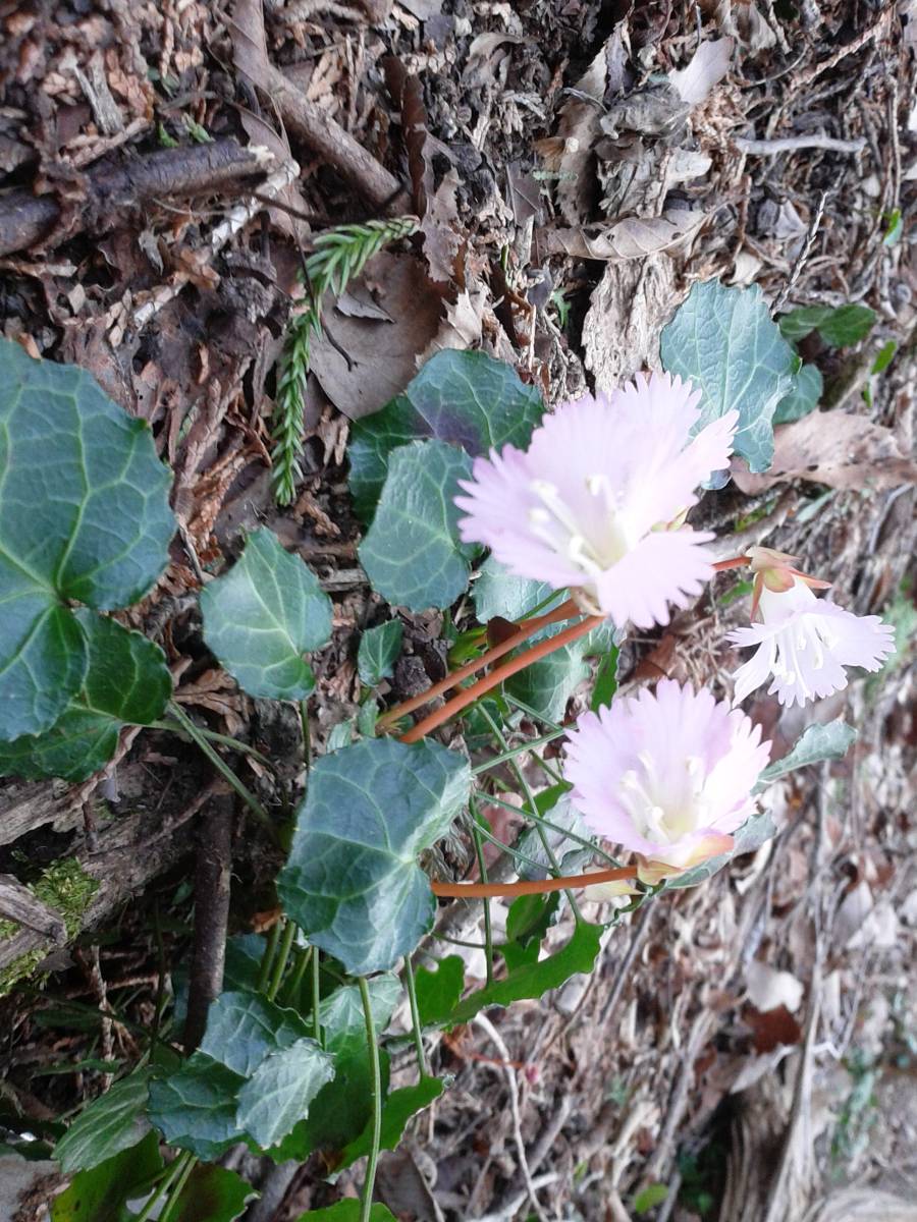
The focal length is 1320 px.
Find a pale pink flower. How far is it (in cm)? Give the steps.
Position in the image: (604, 499)
Opposite edges: (494, 555), (732, 438)
Size in the image = sqrt((732 - 494)**2 + (555 - 438)**2) = 265 px
Real size ~ 3.8 cm
Depth = focal length * real size / size in the image = 1320 * 3.8 / 265 = 18.9 cm
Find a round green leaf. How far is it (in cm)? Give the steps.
Position in the image: (371, 848)
Opposite edges: (334, 955), (405, 745)
Size in the image = sqrt((405 - 334)**2 + (955 - 745)**2) = 222 px
Real size ~ 3.7 cm
Depth = focal length * real size / size in the image = 1320 * 3.7 / 222 = 22.0 cm
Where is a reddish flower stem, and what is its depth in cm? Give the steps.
Position in the image: (528, 885)
Opposite edges: (433, 892), (636, 875)
Size in the image = sqrt((636 - 433)**2 + (892 - 875)**2) = 204 px
Real size ~ 3.4 cm
Depth = focal length * real size / size in the image = 1320 * 3.4 / 204 = 22.0 cm
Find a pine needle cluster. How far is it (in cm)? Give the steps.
Position in the image: (306, 324)
Opposite edges: (274, 497), (367, 221)
Size in the image = sqrt((367 - 274)**2 + (497 - 221)**2) = 291 px
Real size ~ 5.5 cm
Depth = focal length * real size / size in the image = 1320 * 5.5 / 291 = 24.9 cm
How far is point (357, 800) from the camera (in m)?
0.219
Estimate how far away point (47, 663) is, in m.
0.210
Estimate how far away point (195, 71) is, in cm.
23.3
